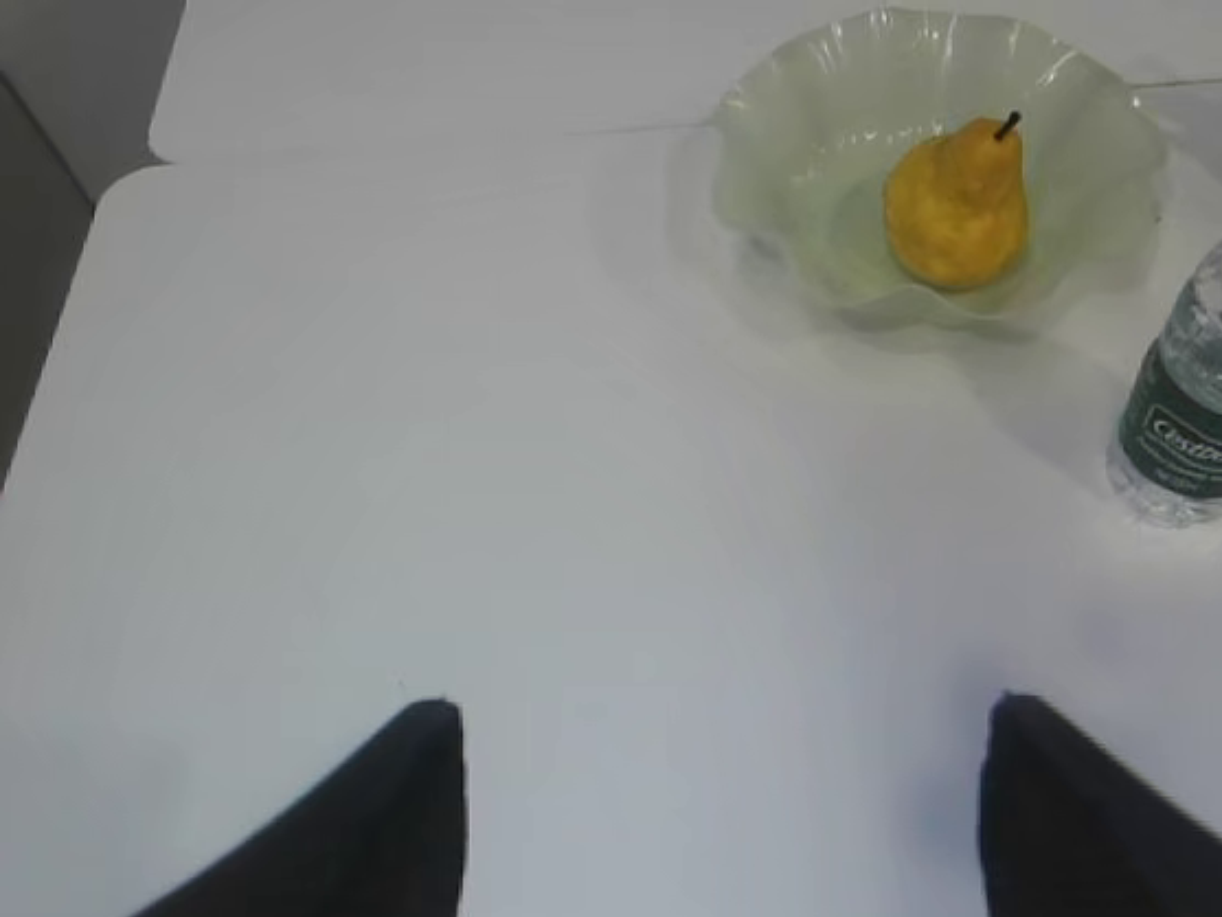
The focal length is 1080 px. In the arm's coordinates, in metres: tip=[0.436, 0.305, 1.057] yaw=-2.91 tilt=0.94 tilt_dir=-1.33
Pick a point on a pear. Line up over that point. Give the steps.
Pear: at (953, 196)
Going straight down, the gripper lands: below the image
Error right in the image ≈ 0.107 m
Error up in the image ≈ 0.342 m
Image right, in the arm's axes = (cos(yaw), sin(yaw)) = (cos(-2.91), sin(-2.91)) = (-0.973, -0.230)
Image up, in the arm's axes = (-sin(yaw), cos(yaw)) = (0.230, -0.973)
Move = error right × image right + error up × image up = 0.107 × (-0.973, -0.230) + 0.342 × (0.230, -0.973) = (-0.025, -0.357) m
Target = tip + move = (0.436, 0.305) + (-0.025, -0.357) = (0.411, -0.052) m
Length of the move = √((-0.025)² + (-0.357)²) = 0.358 m
Lined up to begin with (within 0.02 m)? 0.358 ≥ 0.02, so no
